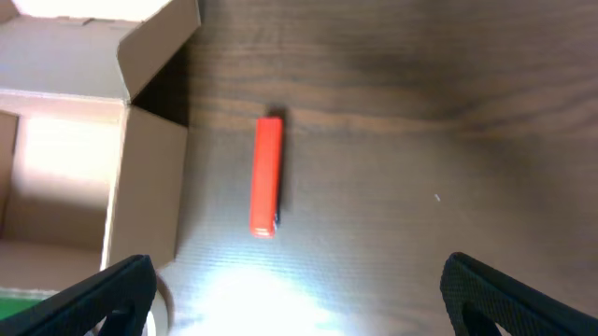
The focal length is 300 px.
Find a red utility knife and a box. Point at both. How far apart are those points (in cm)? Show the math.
Red utility knife: at (268, 132), depth: about 26.5 cm
Box: at (92, 152), depth: about 30.5 cm
Gap across the image: about 18.4 cm
Depth gap = 30.5 - 26.5 = 4.0 cm
Total distance = sqrt(gap across the image^2 + depth gap^2) = sqrt(18.4^2 + 4.0^2) = 18.8 cm
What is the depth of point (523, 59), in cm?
27.9
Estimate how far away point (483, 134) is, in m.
0.280
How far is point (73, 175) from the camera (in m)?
0.306
